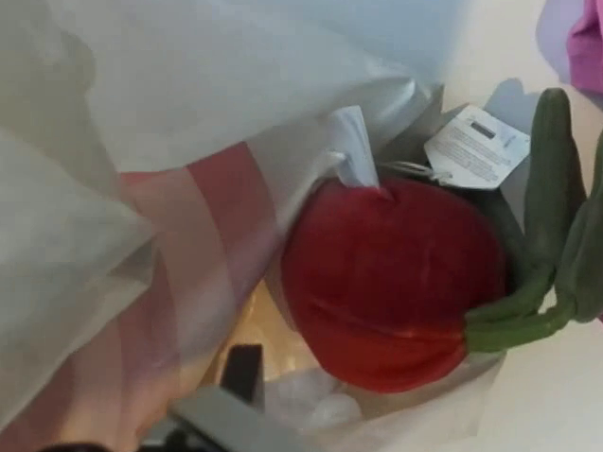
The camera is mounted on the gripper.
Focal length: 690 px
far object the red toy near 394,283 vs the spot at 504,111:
the spot at 504,111
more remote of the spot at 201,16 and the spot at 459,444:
the spot at 459,444
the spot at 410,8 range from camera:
27.7 cm
